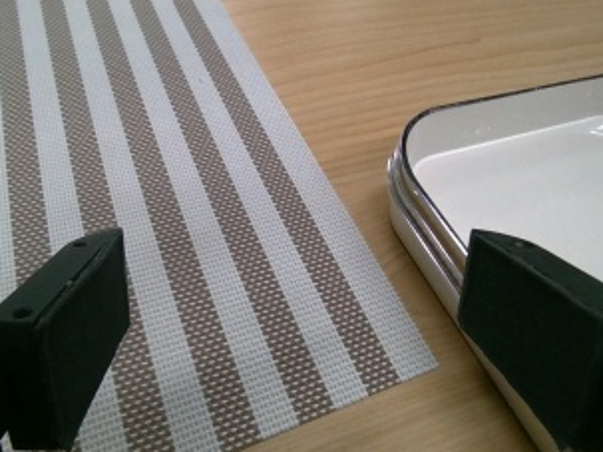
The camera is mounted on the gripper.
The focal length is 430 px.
Prompt: How far from the camera would you say point [530, 154] is?
a. 195 mm b. 105 mm
Response: a

Prompt: Give me the direct distance from point [458, 365] to point [456, 86].
a. 34 mm b. 319 mm c. 71 mm d. 151 mm
Response: d

Prompt: Tell me how far it is between point [180, 30] and point [194, 88].
a. 47 mm b. 87 mm c. 25 mm d. 13 mm
Response: a

